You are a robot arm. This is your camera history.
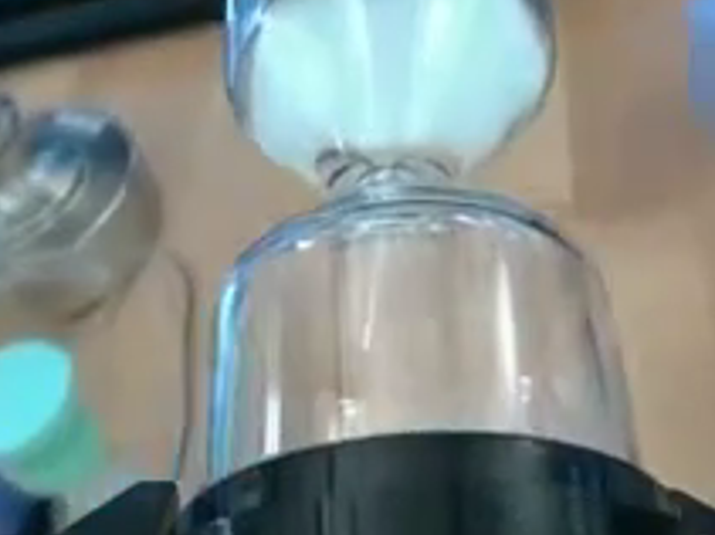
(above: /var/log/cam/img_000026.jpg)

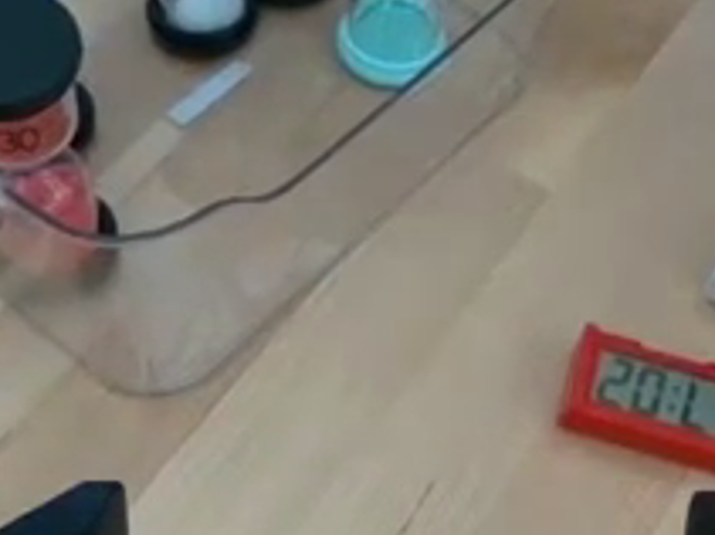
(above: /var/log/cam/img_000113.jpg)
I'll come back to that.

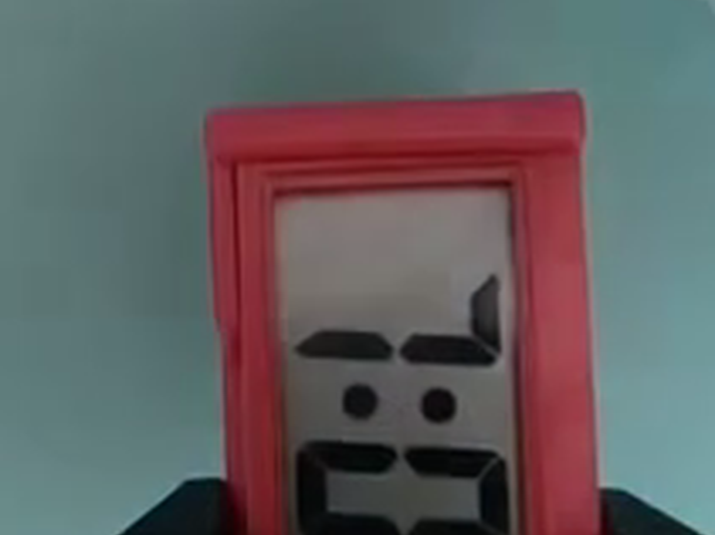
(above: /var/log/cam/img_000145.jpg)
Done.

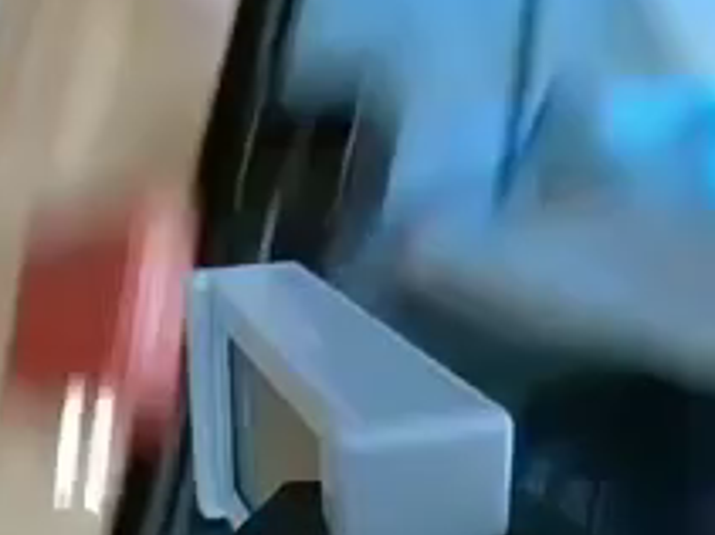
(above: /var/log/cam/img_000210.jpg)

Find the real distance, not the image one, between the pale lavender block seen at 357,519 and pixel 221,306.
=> 5.7 cm
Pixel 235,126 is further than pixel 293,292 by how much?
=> 25.7 cm
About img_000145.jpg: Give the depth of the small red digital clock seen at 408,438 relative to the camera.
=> 9.6 cm
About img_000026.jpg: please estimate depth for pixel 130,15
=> 65.9 cm
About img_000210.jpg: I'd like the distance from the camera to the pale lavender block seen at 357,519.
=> 8.8 cm
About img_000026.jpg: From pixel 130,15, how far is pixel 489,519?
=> 62.3 cm
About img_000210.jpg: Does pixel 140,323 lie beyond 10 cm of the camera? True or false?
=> true
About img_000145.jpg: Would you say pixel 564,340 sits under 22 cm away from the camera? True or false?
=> true
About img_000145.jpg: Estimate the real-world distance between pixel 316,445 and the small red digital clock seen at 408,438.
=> 0.8 cm
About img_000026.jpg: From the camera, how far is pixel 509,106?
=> 12.3 cm
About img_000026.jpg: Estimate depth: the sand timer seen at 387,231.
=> 9.8 cm
